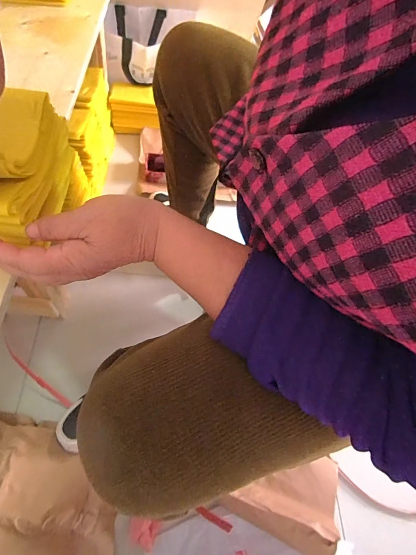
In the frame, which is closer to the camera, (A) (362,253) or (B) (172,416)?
(A) (362,253)

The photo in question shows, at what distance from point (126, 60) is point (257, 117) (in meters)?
0.928

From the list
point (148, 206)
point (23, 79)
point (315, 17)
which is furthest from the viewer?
point (23, 79)

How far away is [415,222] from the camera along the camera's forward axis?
0.420ft

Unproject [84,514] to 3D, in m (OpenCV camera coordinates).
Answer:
(-0.214, 0.393, 0.510)

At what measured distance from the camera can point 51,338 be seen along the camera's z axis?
2.067 ft

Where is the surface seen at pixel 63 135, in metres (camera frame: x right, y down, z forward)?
(-0.144, -0.140, 0.282)

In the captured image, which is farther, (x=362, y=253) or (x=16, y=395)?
(x=16, y=395)

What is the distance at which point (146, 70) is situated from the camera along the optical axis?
928 mm

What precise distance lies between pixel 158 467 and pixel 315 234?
0.165 metres

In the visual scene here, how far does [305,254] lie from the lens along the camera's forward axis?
7.45 inches

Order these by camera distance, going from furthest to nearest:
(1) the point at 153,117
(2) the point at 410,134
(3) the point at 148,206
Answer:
(1) the point at 153,117 → (3) the point at 148,206 → (2) the point at 410,134

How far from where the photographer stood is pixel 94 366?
2.068 feet

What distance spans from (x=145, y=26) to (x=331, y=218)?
110.4 centimetres

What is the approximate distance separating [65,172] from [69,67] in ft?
0.837

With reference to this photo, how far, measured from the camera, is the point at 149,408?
0.208 m

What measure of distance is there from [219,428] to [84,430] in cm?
9.3

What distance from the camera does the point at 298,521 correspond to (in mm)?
504

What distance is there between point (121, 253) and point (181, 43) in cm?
46.6

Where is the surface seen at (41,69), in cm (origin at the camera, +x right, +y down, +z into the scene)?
(-24.6, -30.4, 41.2)

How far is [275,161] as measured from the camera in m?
0.183

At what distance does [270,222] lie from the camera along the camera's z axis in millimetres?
214

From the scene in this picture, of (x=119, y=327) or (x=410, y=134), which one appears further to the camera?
(x=119, y=327)
